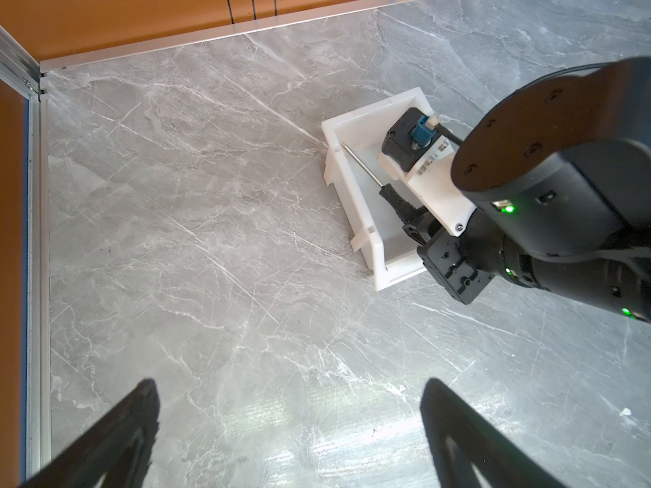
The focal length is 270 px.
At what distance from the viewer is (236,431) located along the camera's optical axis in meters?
0.301

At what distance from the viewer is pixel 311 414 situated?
0.314 meters

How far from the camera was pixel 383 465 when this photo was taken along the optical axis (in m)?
0.313

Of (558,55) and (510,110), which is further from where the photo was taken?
(558,55)

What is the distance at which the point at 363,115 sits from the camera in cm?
30.9

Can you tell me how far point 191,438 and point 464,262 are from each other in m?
0.329

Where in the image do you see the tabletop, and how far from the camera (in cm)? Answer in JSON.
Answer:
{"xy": [291, 426], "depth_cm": 30.9}

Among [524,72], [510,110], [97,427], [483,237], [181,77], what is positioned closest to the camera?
[97,427]

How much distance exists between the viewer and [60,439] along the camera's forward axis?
0.277m

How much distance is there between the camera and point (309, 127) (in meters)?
0.386

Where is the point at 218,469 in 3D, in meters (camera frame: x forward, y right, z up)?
(0.292, -0.118, -0.231)

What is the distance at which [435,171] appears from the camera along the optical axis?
0.224m

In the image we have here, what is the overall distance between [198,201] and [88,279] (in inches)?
6.45

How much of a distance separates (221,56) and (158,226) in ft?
0.852

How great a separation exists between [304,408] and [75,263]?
331mm

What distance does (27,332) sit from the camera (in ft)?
1.021

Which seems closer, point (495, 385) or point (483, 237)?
point (483, 237)

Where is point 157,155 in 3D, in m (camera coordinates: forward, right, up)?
(0.354, -0.235, 0.116)

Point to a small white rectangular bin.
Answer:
(350,198)
